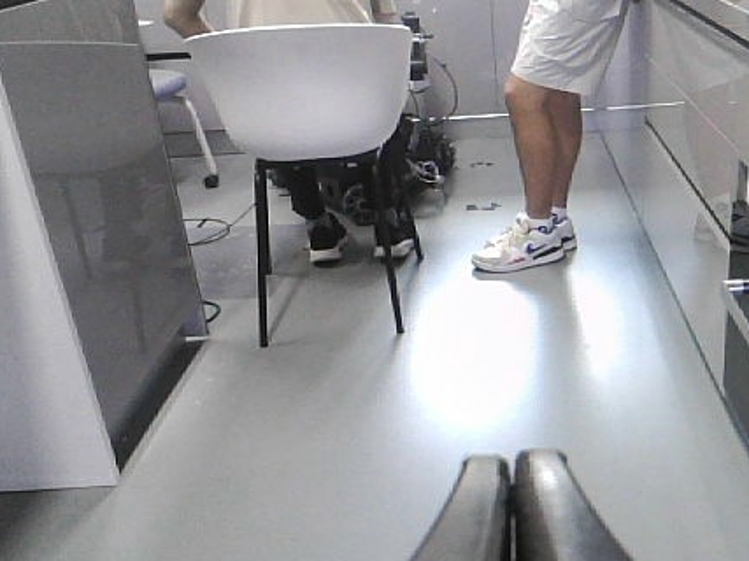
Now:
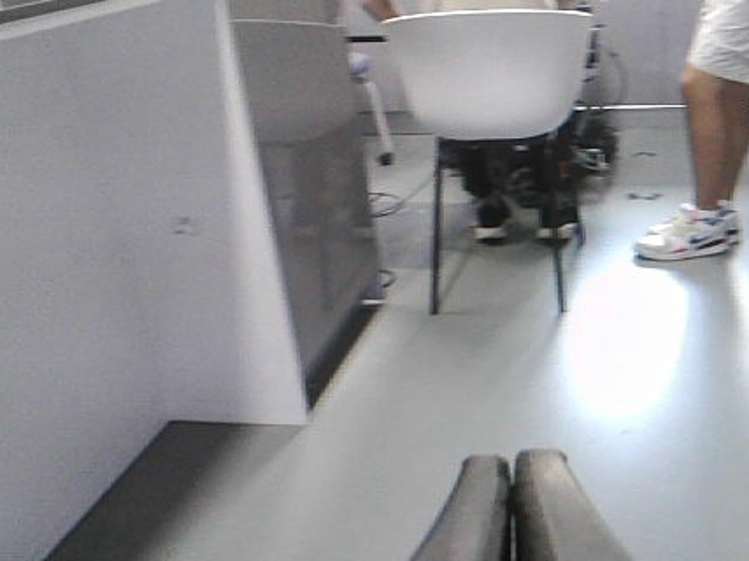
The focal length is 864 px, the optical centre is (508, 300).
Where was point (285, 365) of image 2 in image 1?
[85, 420]
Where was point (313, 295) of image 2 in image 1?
[120, 337]
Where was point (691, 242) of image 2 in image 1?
[528, 252]
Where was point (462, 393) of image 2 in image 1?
[295, 428]
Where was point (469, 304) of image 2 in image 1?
[301, 332]
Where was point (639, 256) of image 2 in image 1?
[477, 269]
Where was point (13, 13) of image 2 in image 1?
out of view
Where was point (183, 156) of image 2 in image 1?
out of view
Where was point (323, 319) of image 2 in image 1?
[138, 363]
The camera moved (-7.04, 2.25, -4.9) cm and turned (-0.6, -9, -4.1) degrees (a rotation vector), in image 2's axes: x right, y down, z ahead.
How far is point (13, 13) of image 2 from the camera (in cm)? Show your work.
Match in image 1: out of view, so can't triangulate
Depth by eye ≈ 98.9 cm
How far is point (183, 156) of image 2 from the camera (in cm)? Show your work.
Match in image 1: out of view, so can't triangulate
Depth by eye ≈ 165.0 cm
